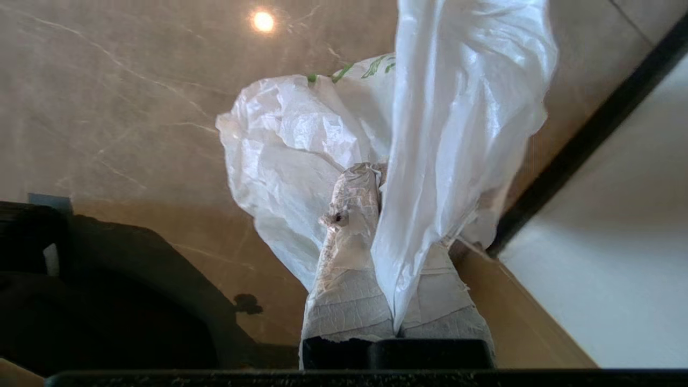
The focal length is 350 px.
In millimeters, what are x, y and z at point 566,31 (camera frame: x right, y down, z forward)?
(307, -225, 475)

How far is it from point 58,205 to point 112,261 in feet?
0.34

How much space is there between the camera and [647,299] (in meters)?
0.33

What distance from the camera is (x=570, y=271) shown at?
412mm

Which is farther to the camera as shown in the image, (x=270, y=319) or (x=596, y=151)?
(x=270, y=319)

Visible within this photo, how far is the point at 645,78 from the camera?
477mm

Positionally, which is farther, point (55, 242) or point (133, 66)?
point (55, 242)

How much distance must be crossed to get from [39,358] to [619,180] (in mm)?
649

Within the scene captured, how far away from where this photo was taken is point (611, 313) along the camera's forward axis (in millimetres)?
347

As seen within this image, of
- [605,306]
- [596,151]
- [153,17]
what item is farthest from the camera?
[596,151]

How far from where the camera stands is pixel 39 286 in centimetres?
34.5

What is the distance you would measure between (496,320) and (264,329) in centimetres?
36.6

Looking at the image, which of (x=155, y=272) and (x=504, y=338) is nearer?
(x=504, y=338)

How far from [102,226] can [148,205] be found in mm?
74

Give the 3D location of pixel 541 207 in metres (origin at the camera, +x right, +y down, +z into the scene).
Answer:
(0.290, 0.019, 0.509)

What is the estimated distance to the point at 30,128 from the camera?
1.427 feet

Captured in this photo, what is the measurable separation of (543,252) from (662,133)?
7.78 inches

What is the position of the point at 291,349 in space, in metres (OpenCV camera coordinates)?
(-0.094, 0.271, 0.611)

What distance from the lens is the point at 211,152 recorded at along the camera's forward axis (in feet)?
1.54

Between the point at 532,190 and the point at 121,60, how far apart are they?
0.60 metres

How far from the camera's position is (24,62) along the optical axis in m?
0.41

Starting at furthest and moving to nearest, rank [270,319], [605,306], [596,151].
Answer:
1. [270,319]
2. [596,151]
3. [605,306]

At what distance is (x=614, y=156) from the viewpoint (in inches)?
17.74
